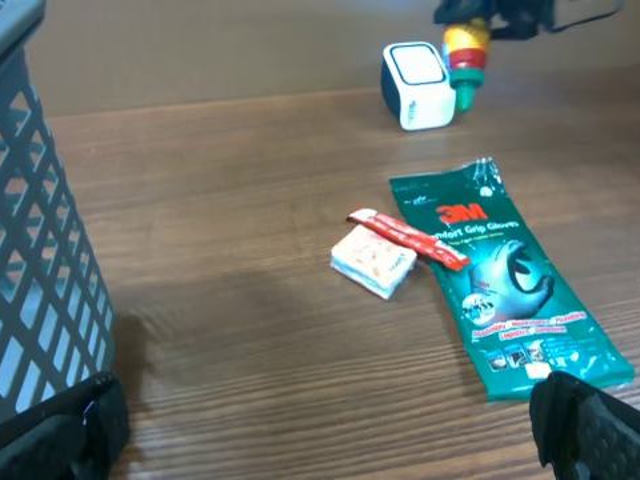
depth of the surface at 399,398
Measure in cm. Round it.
roughly 36 cm
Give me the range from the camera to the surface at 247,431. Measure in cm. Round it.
roughly 34 cm
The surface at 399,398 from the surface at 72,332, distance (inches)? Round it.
roughly 10 in
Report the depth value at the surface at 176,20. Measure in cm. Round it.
roughly 63 cm
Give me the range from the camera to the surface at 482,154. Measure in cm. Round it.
roughly 61 cm
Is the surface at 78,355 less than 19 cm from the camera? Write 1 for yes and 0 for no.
0
